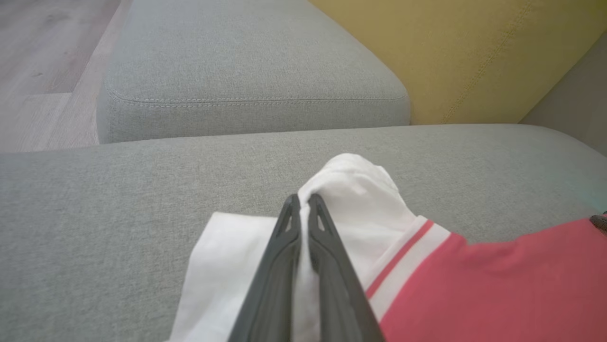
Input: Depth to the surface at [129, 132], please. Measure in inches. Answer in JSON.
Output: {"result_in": 11.9}
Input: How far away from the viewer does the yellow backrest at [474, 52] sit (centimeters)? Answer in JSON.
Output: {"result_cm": 40.8}
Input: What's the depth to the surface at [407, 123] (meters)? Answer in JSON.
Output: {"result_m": 0.491}
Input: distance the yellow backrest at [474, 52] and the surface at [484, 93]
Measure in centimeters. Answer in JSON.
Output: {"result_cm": 8.4}
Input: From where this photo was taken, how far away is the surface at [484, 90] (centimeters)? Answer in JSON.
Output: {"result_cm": 43.6}
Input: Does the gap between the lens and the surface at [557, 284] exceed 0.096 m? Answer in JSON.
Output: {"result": true}
